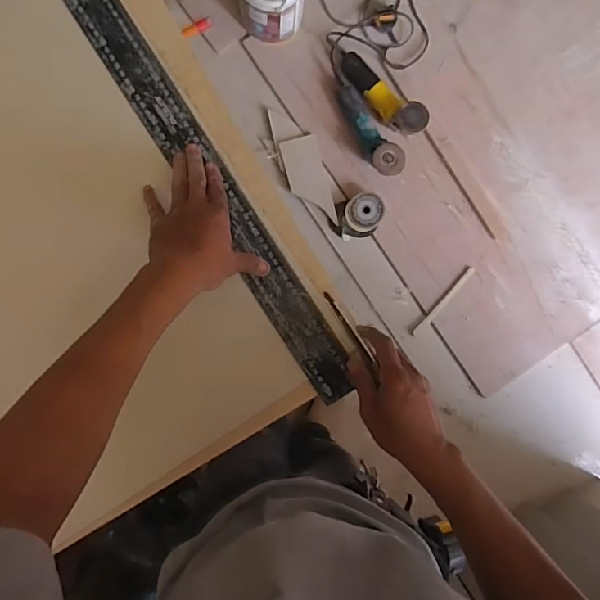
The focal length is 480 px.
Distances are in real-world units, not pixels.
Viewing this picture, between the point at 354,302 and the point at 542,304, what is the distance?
1.720ft

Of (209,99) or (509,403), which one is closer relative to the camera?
(209,99)

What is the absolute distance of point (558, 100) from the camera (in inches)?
54.83

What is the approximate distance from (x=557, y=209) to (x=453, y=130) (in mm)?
404

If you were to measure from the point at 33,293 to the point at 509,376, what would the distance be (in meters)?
1.210

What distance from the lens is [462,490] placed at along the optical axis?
1.468ft

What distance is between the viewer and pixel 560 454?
1.348 m

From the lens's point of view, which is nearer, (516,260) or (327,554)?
(327,554)

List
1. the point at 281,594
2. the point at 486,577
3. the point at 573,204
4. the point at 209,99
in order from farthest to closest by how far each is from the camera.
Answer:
the point at 573,204 → the point at 209,99 → the point at 486,577 → the point at 281,594

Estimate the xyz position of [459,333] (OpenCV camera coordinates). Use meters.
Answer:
(0.447, 0.094, 1.365)

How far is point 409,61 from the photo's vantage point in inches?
52.28

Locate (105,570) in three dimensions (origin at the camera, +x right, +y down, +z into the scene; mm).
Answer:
(-492, 684, 1206)

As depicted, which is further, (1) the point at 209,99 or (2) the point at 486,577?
(1) the point at 209,99

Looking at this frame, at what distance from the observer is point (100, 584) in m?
1.183

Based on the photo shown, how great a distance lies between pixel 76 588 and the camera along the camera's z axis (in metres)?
1.162

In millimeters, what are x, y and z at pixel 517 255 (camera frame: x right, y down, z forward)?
(598, -121, 1343)

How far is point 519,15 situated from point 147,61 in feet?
4.008

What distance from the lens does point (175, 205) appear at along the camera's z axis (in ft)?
1.580

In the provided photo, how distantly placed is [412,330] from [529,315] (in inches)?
12.96

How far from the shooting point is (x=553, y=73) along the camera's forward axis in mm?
1384

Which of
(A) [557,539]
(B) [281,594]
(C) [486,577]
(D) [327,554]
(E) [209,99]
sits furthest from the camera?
(A) [557,539]

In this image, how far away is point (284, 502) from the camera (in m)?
0.563

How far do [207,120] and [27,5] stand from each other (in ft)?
0.741
